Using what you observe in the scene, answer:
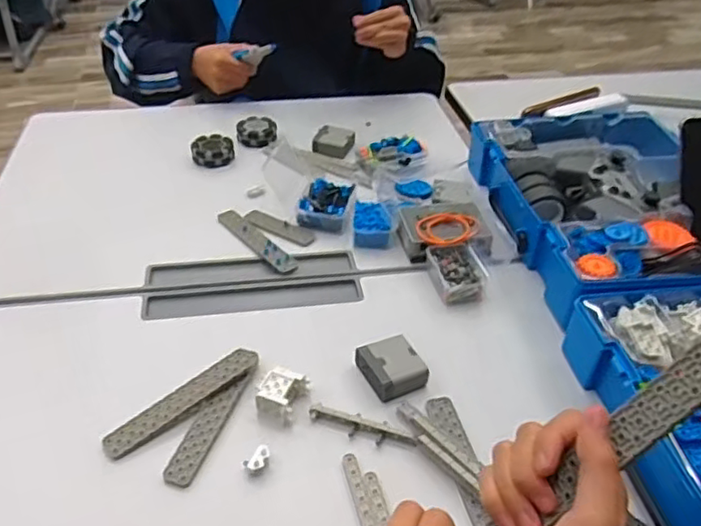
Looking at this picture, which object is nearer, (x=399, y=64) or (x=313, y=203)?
(x=313, y=203)

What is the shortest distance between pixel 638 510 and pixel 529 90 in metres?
0.762

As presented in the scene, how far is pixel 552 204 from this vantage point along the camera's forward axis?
0.783 metres

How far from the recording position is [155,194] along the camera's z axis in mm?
871

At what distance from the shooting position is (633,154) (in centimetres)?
85.3

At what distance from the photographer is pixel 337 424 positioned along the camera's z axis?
57.7 cm

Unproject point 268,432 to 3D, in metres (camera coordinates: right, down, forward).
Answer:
(-0.074, 0.152, 0.569)

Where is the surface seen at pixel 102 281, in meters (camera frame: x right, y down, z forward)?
(-0.285, 0.021, 0.725)

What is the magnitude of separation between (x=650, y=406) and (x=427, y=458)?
0.783 feet

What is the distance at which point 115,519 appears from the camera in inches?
19.78

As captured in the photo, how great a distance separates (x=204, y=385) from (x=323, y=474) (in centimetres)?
14.1

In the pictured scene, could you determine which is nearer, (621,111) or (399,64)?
(621,111)

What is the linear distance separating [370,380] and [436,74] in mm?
813

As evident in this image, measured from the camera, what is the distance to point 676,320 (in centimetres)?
61.4

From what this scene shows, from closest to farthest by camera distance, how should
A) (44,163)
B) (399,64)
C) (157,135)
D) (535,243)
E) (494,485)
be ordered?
(494,485)
(535,243)
(44,163)
(157,135)
(399,64)

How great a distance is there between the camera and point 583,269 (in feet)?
2.172

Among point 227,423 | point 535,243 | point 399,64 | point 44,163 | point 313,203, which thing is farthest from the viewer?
point 399,64

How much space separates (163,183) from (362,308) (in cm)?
37.0

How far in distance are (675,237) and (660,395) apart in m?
0.436

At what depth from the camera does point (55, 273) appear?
0.729m

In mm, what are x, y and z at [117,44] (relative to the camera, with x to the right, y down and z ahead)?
(-433, -405, 1184)

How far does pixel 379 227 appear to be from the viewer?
2.547 ft

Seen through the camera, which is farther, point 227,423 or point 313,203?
point 313,203
